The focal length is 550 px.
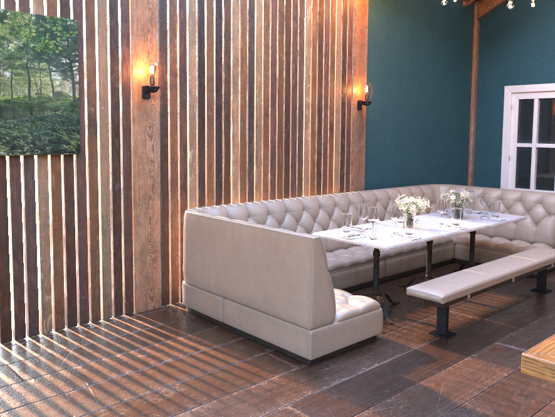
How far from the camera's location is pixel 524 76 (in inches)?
299

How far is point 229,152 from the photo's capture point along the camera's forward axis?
522 cm

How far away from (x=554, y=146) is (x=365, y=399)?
18.4 feet

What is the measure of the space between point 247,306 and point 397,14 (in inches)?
175

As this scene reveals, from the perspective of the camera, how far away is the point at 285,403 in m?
3.20

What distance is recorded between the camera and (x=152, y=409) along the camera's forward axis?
3120 millimetres

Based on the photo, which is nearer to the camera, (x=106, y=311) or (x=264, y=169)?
(x=106, y=311)

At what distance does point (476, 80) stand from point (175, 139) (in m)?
5.21

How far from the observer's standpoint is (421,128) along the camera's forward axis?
7356 millimetres

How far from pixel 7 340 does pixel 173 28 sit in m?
2.76

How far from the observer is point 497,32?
7.82m

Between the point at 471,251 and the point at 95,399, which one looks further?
the point at 471,251

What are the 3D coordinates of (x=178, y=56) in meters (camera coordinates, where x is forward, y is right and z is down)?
(4.75, -0.86, -1.32)

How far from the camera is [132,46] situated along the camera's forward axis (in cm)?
443

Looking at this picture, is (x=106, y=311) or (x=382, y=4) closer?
(x=106, y=311)

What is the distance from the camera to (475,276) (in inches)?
175

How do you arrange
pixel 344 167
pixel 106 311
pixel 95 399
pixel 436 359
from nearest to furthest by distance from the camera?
pixel 95 399 → pixel 436 359 → pixel 106 311 → pixel 344 167

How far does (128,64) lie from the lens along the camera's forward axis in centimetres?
443

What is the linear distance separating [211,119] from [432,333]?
8.60ft

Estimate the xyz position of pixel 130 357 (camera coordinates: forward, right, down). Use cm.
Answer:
(383, -100, 100)

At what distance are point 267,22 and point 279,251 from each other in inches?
103

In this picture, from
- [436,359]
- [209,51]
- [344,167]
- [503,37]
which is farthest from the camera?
[503,37]

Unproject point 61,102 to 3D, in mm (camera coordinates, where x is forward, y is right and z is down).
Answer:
(4049, -1585, -781)
